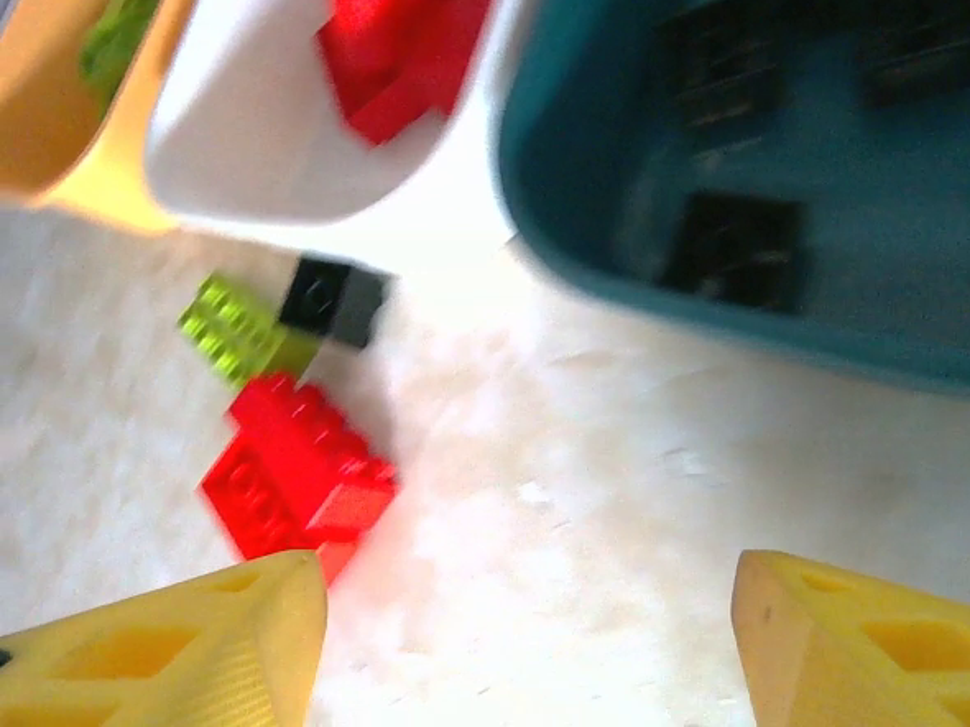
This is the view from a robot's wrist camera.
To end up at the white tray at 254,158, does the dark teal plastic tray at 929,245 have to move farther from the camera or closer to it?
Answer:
farther
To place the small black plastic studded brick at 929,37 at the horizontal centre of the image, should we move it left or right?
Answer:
left
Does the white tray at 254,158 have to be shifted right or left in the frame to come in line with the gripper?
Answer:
right
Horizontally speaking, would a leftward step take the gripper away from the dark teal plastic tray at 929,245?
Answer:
yes
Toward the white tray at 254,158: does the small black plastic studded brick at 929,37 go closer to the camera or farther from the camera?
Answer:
farther
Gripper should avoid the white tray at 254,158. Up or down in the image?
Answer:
down
